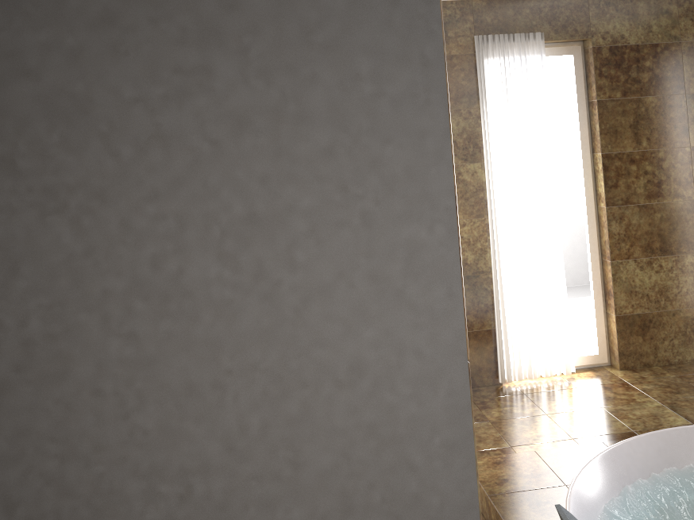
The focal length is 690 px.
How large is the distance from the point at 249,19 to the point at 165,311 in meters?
0.22

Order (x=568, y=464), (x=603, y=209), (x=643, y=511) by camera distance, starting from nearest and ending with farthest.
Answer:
(x=643, y=511)
(x=568, y=464)
(x=603, y=209)

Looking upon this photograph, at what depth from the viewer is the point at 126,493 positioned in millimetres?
531

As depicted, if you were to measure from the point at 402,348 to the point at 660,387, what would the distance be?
4.36 meters

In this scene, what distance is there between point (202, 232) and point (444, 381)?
0.70 ft

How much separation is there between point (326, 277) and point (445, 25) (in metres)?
4.09

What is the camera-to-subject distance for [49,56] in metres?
0.48

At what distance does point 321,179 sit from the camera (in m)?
0.51

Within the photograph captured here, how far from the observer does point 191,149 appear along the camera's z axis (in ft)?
1.63

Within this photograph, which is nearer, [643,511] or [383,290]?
[383,290]

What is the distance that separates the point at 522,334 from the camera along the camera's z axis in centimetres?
458

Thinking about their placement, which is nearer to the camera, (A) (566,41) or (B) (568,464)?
(B) (568,464)

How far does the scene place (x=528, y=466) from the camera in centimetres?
329

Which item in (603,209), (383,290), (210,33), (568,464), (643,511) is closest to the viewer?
(210,33)

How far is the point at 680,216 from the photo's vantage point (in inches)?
183

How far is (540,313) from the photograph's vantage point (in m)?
4.57

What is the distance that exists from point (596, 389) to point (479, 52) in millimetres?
2208

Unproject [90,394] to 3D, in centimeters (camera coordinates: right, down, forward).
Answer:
(-18, 9, 52)

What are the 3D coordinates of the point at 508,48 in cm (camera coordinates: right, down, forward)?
(106, -137, 430)

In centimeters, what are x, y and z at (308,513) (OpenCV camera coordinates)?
(-3, 18, 55)

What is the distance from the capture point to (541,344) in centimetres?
461

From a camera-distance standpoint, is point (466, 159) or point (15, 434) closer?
point (15, 434)

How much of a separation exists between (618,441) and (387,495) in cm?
323
